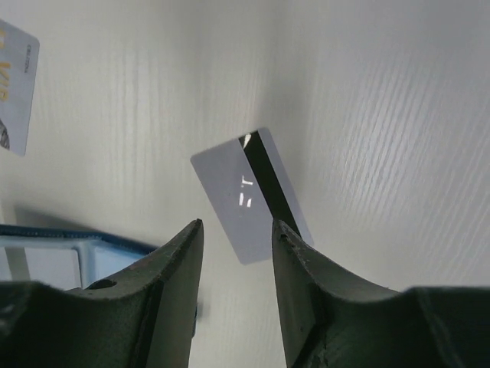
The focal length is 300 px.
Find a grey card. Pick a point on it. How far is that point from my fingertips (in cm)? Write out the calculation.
Where the fingertips would meet: at (237, 227), depth ≈ 14.9 cm
Grey card: at (19, 47), depth ≈ 18.7 cm
Forward = object depth - fingertip depth = 18.7 - 14.9 = 3.8 cm
Right of the fingertips ≈ -13.8 cm
Down from the fingertips ≈ -10.7 cm
Straight-line distance = sqrt(forward^2 + right^2 + down^2) = sqrt(3.8^2 + (-13.8)^2 + (-10.7)^2) = 17.9 cm
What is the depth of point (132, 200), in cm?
21.2
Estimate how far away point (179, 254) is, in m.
0.097
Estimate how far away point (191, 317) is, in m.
0.110
